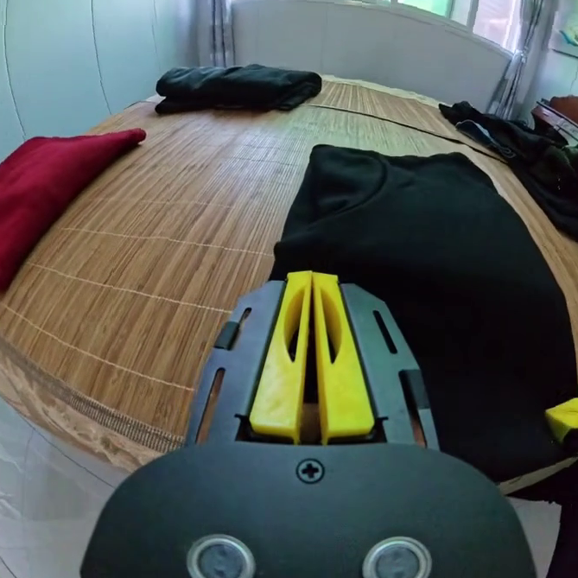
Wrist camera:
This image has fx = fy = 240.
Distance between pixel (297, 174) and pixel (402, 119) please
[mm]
552 mm
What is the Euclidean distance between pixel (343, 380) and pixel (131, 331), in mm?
197 mm
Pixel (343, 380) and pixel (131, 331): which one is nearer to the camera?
pixel (343, 380)
